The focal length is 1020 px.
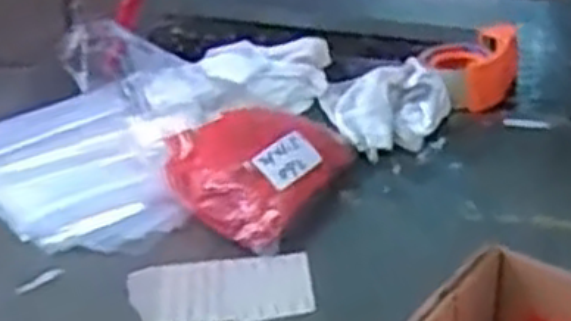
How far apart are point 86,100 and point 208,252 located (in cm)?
24.3

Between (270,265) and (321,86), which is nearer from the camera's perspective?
(270,265)

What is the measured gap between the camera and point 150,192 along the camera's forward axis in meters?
0.992

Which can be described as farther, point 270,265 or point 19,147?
point 19,147

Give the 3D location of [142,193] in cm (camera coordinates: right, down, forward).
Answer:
(-13.3, 3.0, 99.3)

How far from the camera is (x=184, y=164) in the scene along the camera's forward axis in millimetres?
952

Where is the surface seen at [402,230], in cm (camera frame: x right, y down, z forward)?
(11.0, 6.6, 96.1)

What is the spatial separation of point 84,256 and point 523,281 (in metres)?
0.402

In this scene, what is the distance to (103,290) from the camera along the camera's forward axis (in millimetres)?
914

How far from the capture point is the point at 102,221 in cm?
98.3

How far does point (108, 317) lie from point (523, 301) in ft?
1.142

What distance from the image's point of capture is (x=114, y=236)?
972mm

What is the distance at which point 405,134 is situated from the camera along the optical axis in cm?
107.4

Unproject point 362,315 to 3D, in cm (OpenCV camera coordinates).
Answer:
(6.5, 13.0, 86.6)

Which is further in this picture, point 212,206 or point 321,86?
point 321,86

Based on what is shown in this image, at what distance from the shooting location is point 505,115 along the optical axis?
44.61 inches

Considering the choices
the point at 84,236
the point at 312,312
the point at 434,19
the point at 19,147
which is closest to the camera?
the point at 312,312

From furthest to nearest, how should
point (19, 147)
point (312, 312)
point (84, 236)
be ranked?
point (19, 147), point (84, 236), point (312, 312)

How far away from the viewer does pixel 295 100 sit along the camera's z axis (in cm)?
112.6

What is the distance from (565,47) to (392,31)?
0.252m

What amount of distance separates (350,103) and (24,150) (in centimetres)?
33.1

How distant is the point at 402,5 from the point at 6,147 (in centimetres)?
59.4

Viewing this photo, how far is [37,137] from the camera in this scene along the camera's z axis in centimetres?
108.0
